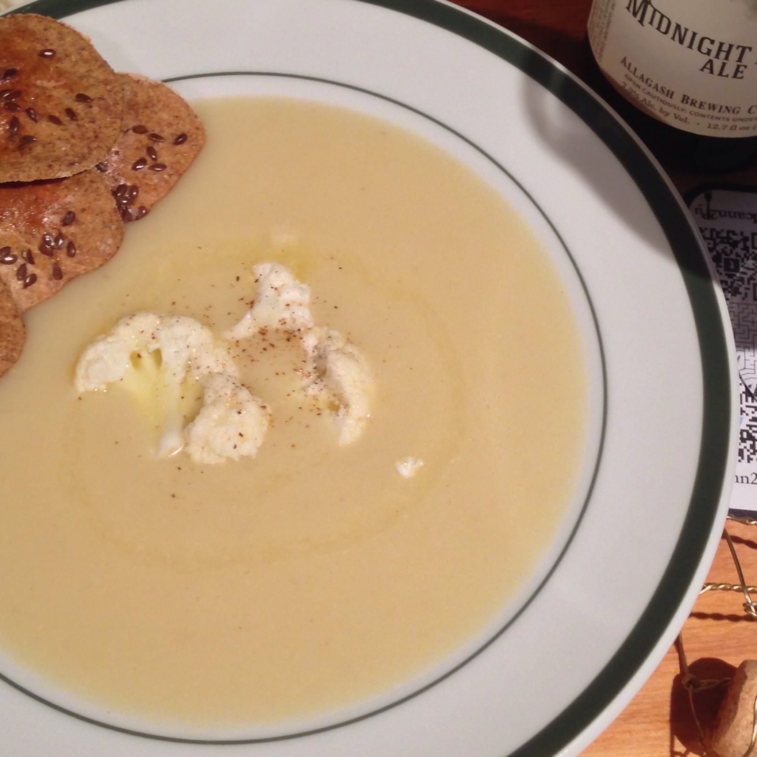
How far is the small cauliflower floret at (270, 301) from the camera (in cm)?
39.1
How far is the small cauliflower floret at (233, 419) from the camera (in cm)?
37.2
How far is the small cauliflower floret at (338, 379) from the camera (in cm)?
38.1
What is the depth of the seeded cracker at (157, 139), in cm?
40.2
